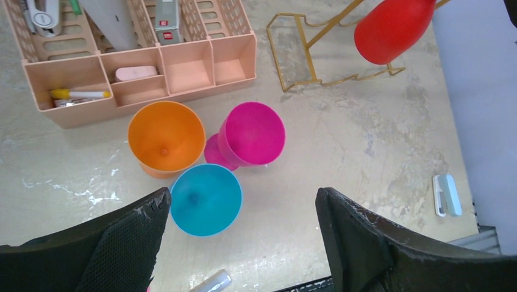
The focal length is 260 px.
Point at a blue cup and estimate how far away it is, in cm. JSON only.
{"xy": [205, 190], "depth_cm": 38.2}
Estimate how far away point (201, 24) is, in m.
0.42
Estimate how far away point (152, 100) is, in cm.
41.4
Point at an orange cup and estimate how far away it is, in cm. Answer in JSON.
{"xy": [166, 130], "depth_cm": 35.9}
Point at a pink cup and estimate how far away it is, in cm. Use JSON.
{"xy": [246, 145], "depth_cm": 42.5}
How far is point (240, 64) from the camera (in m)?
0.53
